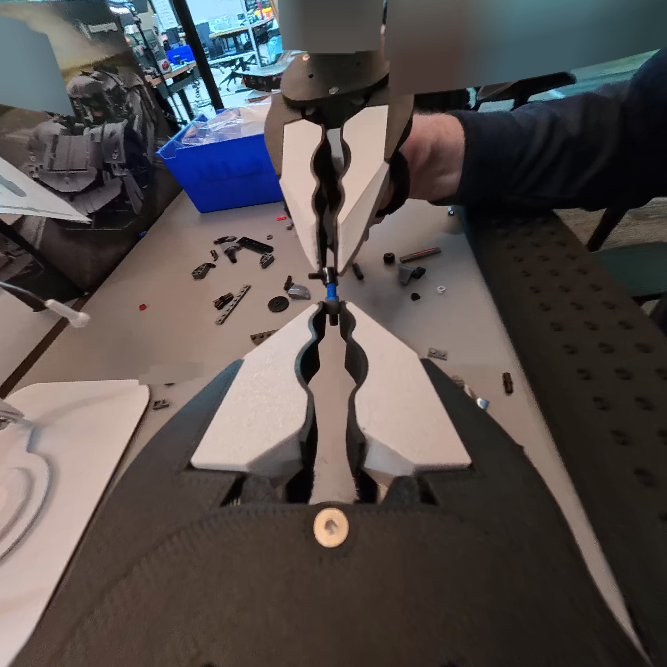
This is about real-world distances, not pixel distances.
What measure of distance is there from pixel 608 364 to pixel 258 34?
625.8 centimetres

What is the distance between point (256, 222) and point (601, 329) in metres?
0.440

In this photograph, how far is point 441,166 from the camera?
273mm

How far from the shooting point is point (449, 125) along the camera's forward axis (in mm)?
265

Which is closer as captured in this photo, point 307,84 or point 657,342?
point 307,84

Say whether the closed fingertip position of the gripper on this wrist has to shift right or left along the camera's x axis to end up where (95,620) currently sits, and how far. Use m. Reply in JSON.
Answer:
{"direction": "left", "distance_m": 0.034}

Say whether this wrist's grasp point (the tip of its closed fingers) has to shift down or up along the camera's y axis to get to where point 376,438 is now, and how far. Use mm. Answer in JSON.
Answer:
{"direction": "down", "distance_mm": 41}

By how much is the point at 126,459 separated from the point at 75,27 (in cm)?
57.3

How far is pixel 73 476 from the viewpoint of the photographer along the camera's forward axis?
0.726ft

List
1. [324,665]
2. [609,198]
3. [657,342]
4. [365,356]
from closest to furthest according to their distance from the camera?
[324,665] → [365,356] → [657,342] → [609,198]

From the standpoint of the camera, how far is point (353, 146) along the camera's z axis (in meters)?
0.156

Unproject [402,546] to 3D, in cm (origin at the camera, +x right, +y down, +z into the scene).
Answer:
(1.2, 3.6, 4.7)

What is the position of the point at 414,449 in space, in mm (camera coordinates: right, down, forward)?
(19, 27, 66)

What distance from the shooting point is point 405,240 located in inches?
14.07

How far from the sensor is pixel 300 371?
9.2 centimetres

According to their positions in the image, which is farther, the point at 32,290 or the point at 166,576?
the point at 32,290

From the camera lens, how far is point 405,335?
26.3cm

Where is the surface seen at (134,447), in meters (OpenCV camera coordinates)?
(-0.166, 0.095, 0.233)

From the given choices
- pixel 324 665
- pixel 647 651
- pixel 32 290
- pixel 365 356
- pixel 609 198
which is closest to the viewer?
pixel 324 665

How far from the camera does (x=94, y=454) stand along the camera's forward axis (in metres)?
0.231

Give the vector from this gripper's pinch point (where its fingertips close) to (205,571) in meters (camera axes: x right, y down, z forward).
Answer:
(-0.020, 0.053, -0.108)

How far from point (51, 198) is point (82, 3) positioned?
0.396m

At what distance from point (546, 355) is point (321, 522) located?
0.744 feet

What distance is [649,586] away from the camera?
13.2 cm

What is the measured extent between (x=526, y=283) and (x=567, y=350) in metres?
0.075

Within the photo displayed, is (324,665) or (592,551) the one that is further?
(592,551)

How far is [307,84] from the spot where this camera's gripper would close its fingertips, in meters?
0.142
